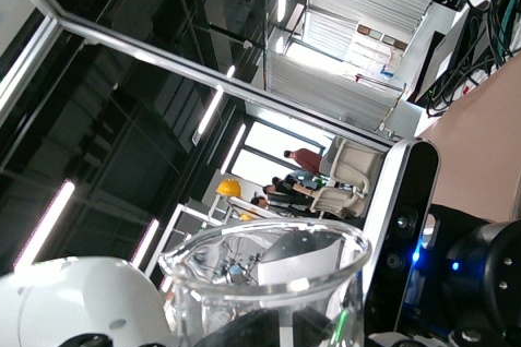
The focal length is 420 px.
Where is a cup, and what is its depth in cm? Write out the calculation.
Pixel: (269, 291)
Edge pixels: (176, 316), (362, 316)
Size in pixels = 362 - 176 = 186 px
True size ≈ 4.4 cm
Depth = focal length * true size / size in pixels = 420 * 4.4 / 186 = 9.9 cm
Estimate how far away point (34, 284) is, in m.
0.418
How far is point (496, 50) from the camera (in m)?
0.797
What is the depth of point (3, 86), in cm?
120.0
